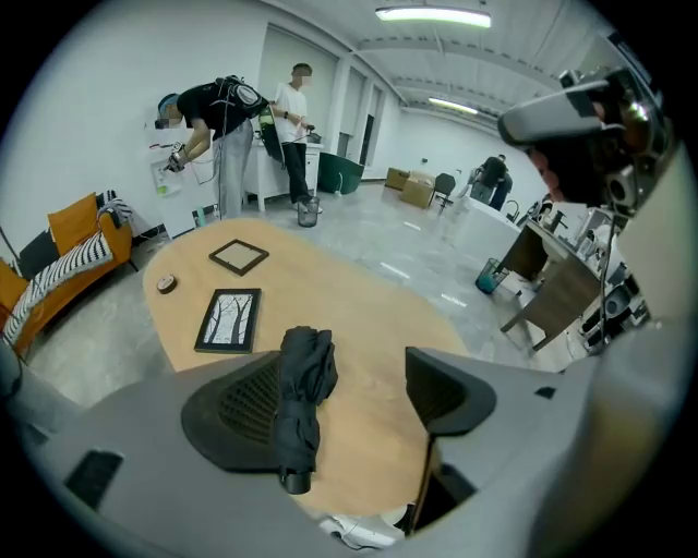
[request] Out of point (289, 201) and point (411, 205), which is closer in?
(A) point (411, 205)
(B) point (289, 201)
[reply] (B) point (289, 201)
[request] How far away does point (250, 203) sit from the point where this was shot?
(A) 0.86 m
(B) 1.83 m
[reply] (B) 1.83 m
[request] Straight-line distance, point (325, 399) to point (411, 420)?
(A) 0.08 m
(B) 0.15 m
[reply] (B) 0.15 m
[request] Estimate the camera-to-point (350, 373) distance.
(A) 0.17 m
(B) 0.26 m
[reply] (B) 0.26 m
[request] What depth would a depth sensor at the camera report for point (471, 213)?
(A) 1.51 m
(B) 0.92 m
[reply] (A) 1.51 m
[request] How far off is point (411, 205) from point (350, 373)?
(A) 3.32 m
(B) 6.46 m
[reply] (A) 3.32 m
